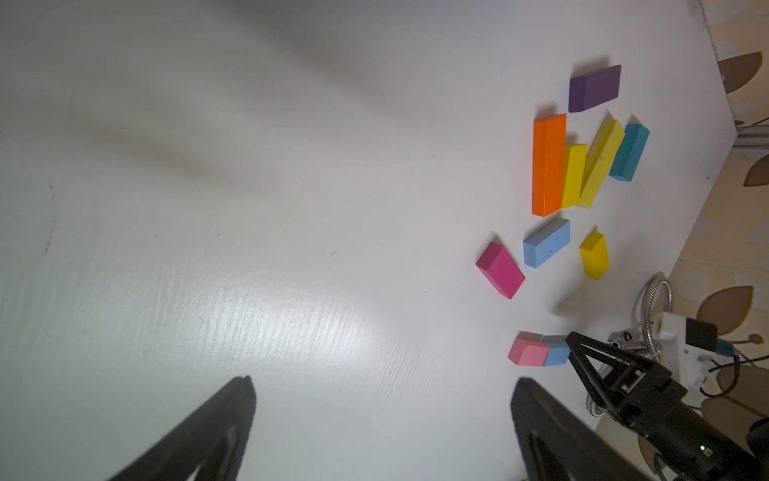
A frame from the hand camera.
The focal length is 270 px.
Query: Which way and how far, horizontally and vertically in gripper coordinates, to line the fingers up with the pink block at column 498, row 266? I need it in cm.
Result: Right 11.2 cm and down 5.3 cm.
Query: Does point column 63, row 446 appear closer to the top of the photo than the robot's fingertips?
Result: No.
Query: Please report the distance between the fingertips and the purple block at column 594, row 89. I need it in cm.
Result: 32.3 cm.
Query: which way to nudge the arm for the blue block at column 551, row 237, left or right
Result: Right.
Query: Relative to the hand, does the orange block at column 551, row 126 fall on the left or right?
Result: Right.
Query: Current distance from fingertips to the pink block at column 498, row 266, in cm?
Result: 20.4 cm.
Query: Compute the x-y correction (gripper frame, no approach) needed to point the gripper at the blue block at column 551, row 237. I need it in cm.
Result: Right 18.3 cm and down 4.3 cm.
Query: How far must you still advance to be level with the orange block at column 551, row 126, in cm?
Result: 20.2 cm.
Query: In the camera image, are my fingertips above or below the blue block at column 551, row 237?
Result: Below.
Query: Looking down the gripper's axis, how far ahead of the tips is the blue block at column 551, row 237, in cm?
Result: 19.9 cm.
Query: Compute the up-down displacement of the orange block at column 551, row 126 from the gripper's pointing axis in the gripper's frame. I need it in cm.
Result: Up 6.4 cm.
